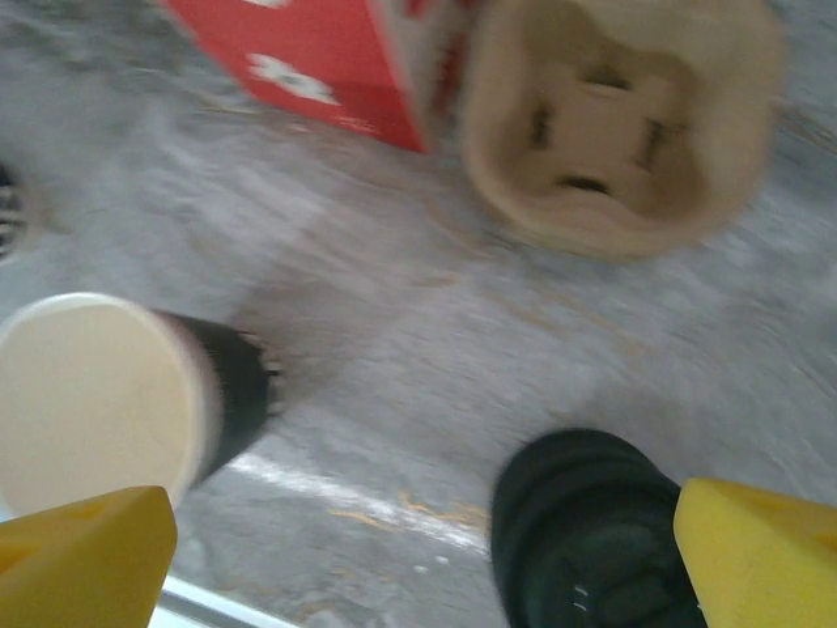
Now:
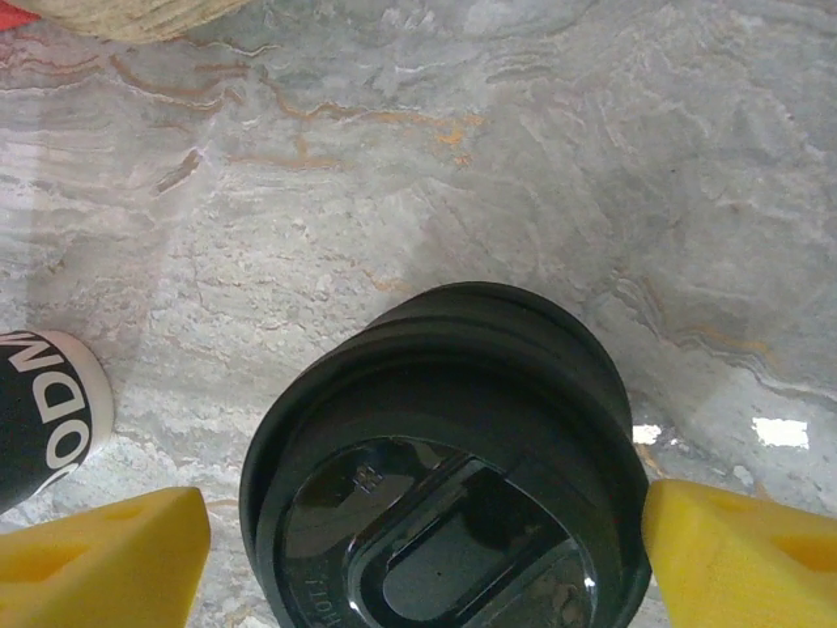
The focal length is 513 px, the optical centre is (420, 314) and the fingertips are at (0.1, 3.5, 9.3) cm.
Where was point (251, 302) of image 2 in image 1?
[451, 386]
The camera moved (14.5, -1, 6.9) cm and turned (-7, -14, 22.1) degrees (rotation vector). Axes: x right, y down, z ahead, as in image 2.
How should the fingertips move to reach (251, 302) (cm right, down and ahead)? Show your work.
Match in image 1: (451, 386)
Lens distortion: small
Without the rotation = (451, 386) rotated by (7, 14, -22.1) degrees = (592, 284)
Shift in x = 592 - 251 = 341 px
Pixels from centre = 592 - 420 = 172 px
Depth = (focal length × move right - pixels from centre × move ahead) / shift = (513 × 14.5 - 172 × 6.9) / 341 = (7438.5 - 1186.8) / 341 = 6251.7 / 341 = 18.3 cm
Right of the camera = (x - centre x) × depth / focal length = (251 - 420) × 18.3 / 513 = -6.0 cm
Down from the camera = (y - centre y) × depth / focal length = (302 - 314) × 18.3 / 513 = -0.4 cm
From the fingertips = (right, down, depth) - fingertips = (-6.0, -0.4, 18.3) - (0.1, 3.5, 9.3) = (-6.1, -3.9, 9.0) cm
Between the fingers? no
